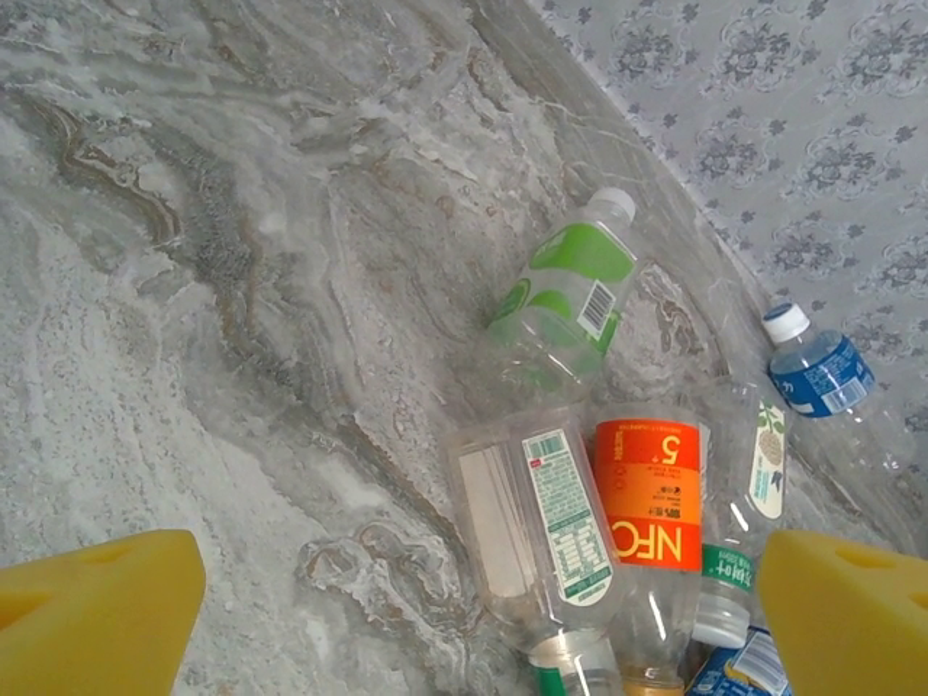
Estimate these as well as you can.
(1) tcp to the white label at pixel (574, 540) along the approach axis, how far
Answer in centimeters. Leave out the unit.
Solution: 12.4
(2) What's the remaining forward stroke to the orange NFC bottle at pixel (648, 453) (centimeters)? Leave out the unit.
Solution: 18.1
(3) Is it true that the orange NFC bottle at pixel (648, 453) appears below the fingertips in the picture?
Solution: no
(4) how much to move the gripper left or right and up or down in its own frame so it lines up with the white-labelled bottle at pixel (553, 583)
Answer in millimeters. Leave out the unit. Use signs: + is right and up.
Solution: (33, -125)
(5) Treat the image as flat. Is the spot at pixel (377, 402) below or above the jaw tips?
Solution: above
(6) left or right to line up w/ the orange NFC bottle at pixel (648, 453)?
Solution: right
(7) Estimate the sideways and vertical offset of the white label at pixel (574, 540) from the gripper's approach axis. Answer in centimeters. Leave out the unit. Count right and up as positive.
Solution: (4.4, -11.5)
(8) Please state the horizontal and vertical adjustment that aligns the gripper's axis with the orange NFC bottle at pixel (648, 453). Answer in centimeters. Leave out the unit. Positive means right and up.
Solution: (9.1, -10.8)
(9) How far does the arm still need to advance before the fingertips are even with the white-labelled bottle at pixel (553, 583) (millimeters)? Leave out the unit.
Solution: 109
